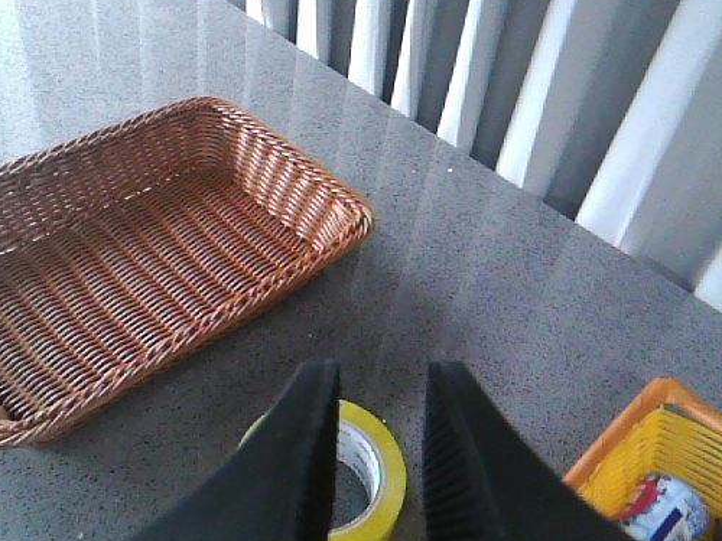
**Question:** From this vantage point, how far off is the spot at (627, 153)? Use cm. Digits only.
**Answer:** 67.6

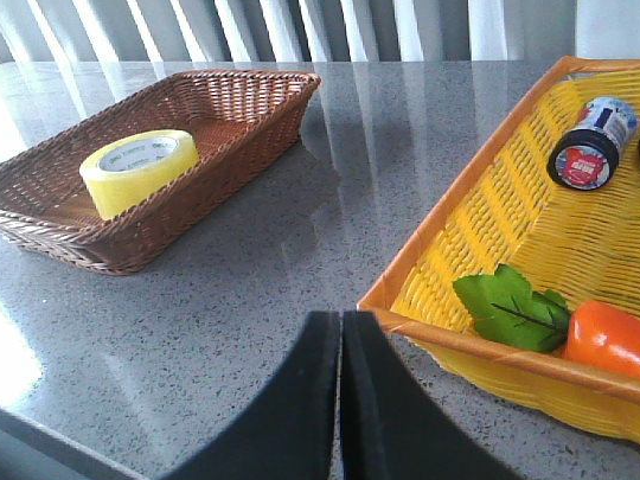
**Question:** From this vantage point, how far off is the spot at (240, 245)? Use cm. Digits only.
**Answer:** 52.9

